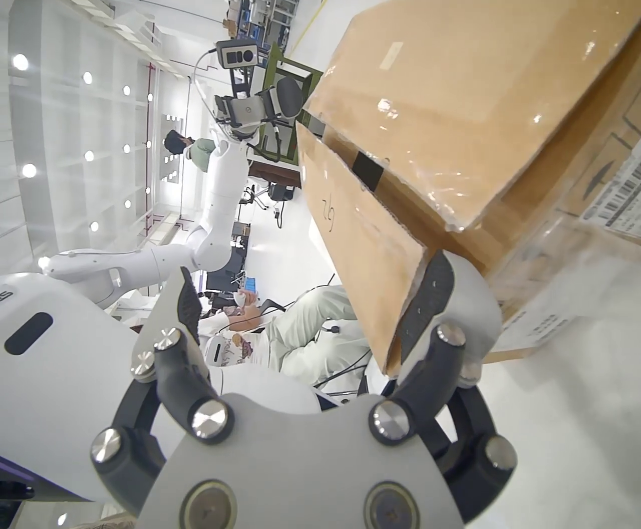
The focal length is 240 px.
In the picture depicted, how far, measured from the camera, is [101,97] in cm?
449.8

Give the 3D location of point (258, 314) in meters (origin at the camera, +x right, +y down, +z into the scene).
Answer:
(-0.276, 0.306, 1.210)

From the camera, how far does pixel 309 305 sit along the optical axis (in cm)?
102.0

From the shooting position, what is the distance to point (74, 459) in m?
0.243

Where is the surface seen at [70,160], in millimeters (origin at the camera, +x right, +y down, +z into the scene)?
(-4443, -1731, 4104)

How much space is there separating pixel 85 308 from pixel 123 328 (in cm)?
6.1

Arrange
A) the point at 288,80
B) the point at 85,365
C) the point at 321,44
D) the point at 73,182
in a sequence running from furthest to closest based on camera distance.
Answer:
the point at 73,182
the point at 321,44
the point at 288,80
the point at 85,365

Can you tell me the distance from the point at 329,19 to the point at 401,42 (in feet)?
11.741

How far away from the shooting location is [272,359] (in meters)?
1.069

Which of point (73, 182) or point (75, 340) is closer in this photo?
point (75, 340)

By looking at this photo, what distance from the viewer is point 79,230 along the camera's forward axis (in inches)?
180.76

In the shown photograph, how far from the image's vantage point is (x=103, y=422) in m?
0.272

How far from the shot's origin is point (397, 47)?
16.4cm

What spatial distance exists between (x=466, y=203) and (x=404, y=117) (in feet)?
0.251

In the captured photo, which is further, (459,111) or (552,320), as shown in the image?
(552,320)

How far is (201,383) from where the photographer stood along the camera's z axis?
2.65 inches

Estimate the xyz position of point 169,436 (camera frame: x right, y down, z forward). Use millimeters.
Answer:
(-189, 242, 301)

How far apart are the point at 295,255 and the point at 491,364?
271.6 centimetres

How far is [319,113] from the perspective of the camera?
0.255 m

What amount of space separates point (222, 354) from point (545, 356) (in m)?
1.101

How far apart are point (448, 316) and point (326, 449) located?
0.053 m

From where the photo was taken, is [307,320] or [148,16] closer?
[307,320]

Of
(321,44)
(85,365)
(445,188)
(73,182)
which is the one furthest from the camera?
(73,182)
